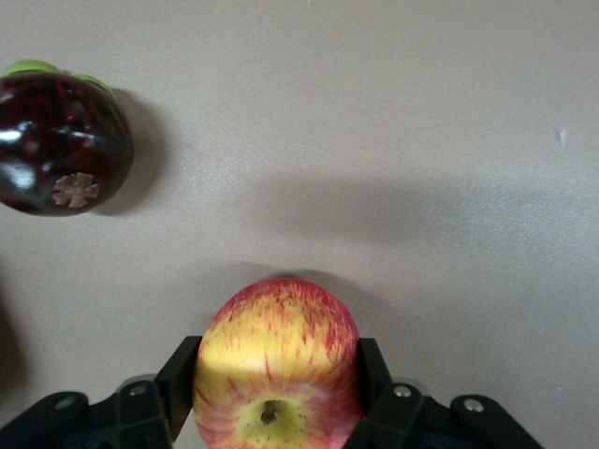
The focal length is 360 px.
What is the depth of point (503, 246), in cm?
18.5
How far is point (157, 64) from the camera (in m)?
0.177
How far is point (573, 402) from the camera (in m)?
0.194
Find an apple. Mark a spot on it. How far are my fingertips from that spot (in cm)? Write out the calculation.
Where the fingertips would meet: pixel (279, 365), depth ≈ 16.4 cm
Apple: pixel (275, 374), depth ≈ 12.0 cm
Forward = object depth - fingertip depth = 12.0 - 16.4 = -4.4 cm
Right of the fingertips ≈ 0.1 cm
Down from the fingertips ≈ -1.4 cm
Total distance = sqrt(forward^2 + right^2 + down^2) = sqrt((-4.4)^2 + 0.1^2 + (-1.4)^2) = 4.6 cm
